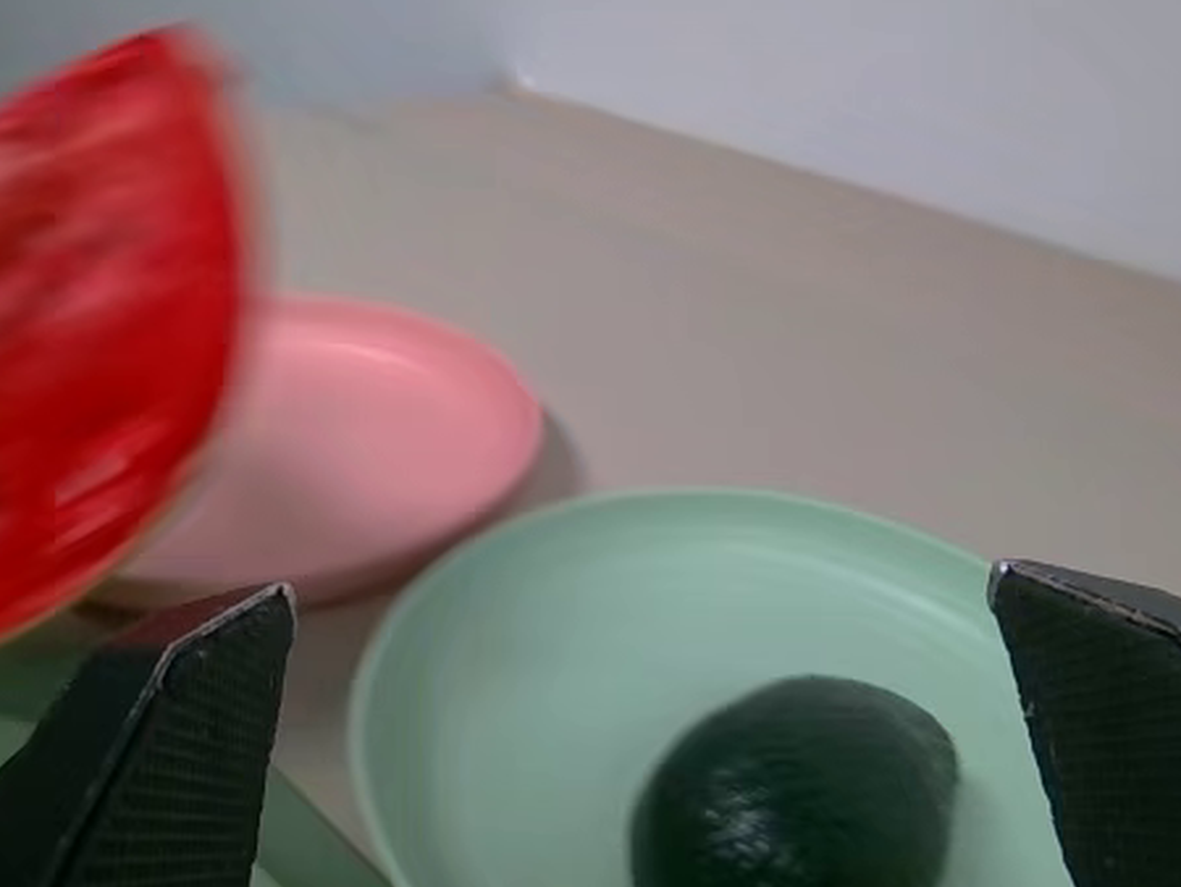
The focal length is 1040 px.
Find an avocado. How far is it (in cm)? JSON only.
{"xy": [796, 827], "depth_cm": 18.7}
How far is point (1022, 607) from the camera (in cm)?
9.6
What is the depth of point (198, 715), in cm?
7.7
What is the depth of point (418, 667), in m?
0.252
